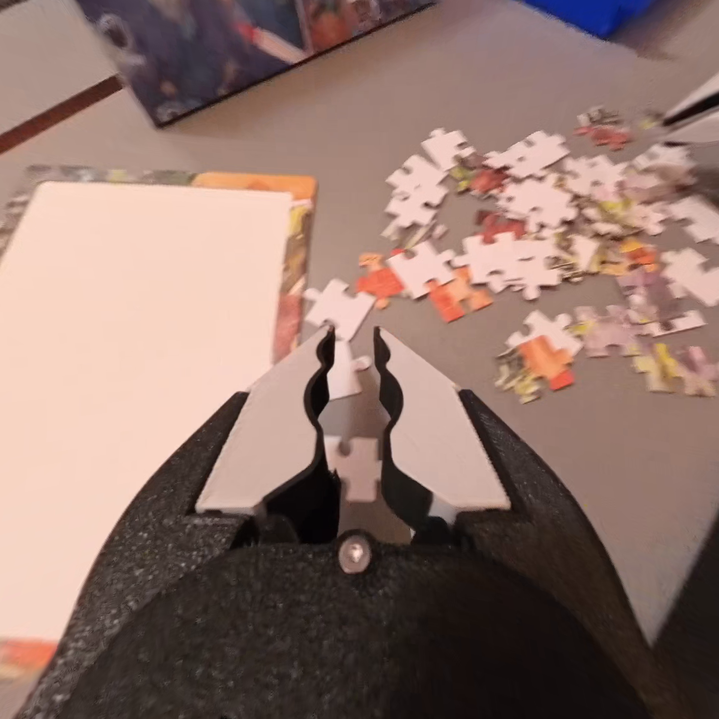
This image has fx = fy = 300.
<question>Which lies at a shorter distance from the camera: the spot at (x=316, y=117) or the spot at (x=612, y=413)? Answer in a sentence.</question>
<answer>Of the spot at (x=316, y=117) and the spot at (x=612, y=413), the camera is closer to the spot at (x=612, y=413).</answer>
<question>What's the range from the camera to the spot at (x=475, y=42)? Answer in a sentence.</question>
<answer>By my estimate, the spot at (x=475, y=42) is 0.280 m from the camera.</answer>
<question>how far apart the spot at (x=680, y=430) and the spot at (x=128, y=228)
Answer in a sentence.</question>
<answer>The distance from the spot at (x=680, y=430) to the spot at (x=128, y=228) is 0.364 m.</answer>
